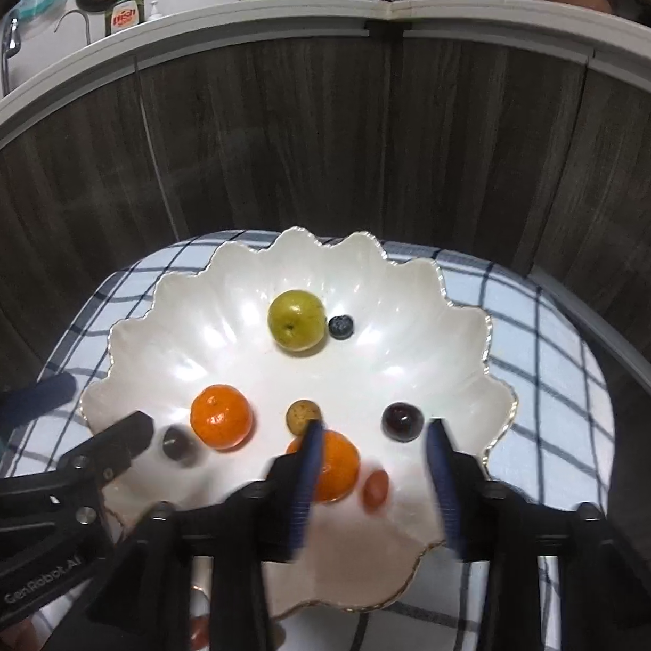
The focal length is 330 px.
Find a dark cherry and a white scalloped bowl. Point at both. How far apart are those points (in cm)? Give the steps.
Dark cherry: pixel (400, 418), depth: about 20.7 cm
White scalloped bowl: pixel (415, 348), depth: about 25.1 cm
Difference in the image plane: about 4.6 cm
Depth difference = 25.1 - 20.7 = 4.4 cm
Straight-line distance = sqrt(difference in the image plane^2 + depth difference^2) = sqrt(4.6^2 + 4.4^2) = 6.4 cm
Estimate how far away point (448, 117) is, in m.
0.439
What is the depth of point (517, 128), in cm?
35.4
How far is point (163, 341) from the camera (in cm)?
23.4
